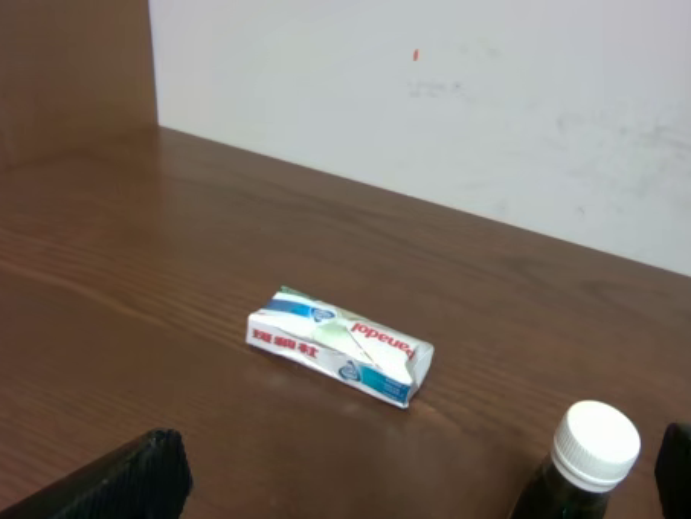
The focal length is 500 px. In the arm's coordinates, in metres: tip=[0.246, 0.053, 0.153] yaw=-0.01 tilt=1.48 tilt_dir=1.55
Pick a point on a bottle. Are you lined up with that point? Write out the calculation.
Bottle: at (562, 504)
Going straight down, the gripper lands: below the image
Error right in the image ≈ 0.076 m
Error up in the image ≈ 0.054 m
Image right, in the arm's axes = (cos(yaw), sin(yaw)) = (cos(-0.01), sin(-0.01)) = (1.000, -0.010)
Image up, in the arm's axes = (-sin(yaw), cos(yaw)) = (0.010, 1.000)
Move = error right × image right + error up × image up = 0.076 × (1.000, -0.010) + 0.054 × (0.010, 1.000) = (0.077, 0.053) m
Goal = tip + move = (0.246, 0.053) + (0.077, 0.053) = (0.323, 0.106) m
Length of the move = √(0.077² + 0.053²) = 0.093 m
Lined up (within 0.02 m)? 0.093 ≥ 0.02, so no
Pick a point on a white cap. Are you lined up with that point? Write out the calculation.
White cap: at (595, 440)
Going straight down, the gripper lands: below the image
Error right in the image ≈ 0.080 m
Error up in the image ≈ 0.062 m
Image right, in the arm's axes = (cos(yaw), sin(yaw)) = (cos(-0.01), sin(-0.01)) = (1.000, -0.010)
Image up, in the arm's axes = (-sin(yaw), cos(yaw)) = (0.010, 1.000)
Move = error right × image right + error up × image up = 0.080 × (1.000, -0.010) + 0.062 × (0.010, 1.000) = (0.081, 0.061) m
Goal = tip + move = (0.246, 0.053) + (0.081, 0.061) = (0.327, 0.114) m
Length of the move = √(0.081² + 0.061²) = 0.101 m
Lined up (within 0.02 m)? 0.101 ≥ 0.02, so no
